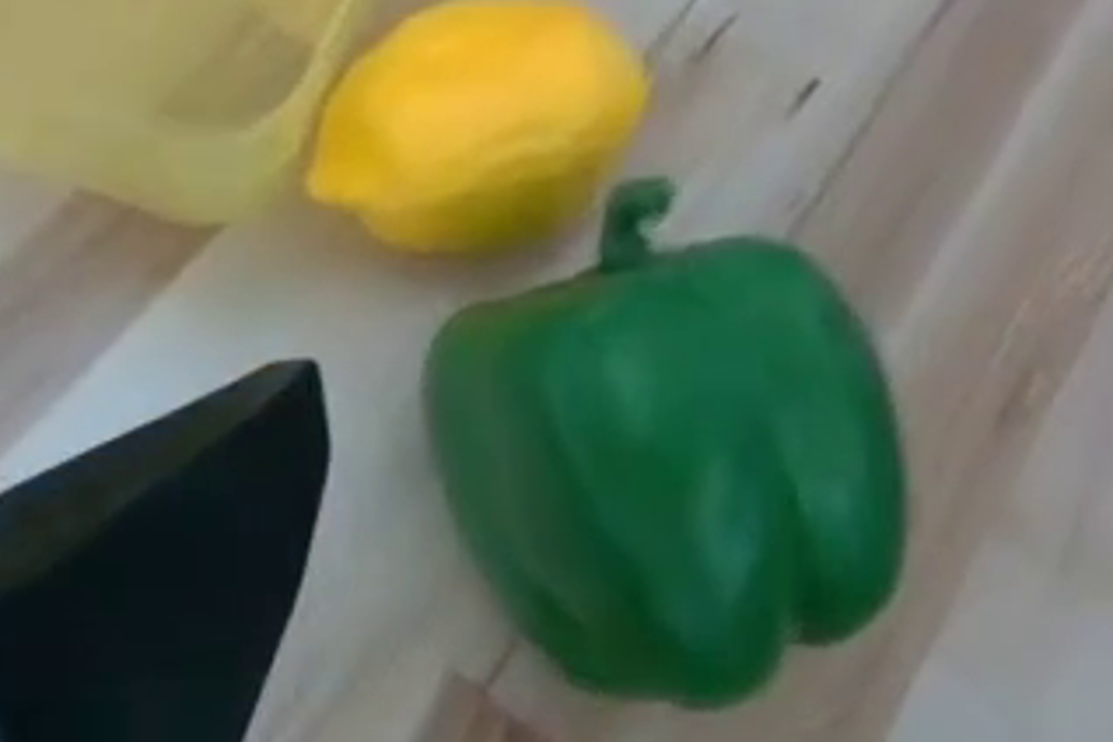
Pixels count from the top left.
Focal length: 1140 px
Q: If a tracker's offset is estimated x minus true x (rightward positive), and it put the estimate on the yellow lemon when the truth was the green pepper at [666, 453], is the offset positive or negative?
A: negative
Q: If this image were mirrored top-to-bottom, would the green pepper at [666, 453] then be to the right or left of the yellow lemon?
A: right
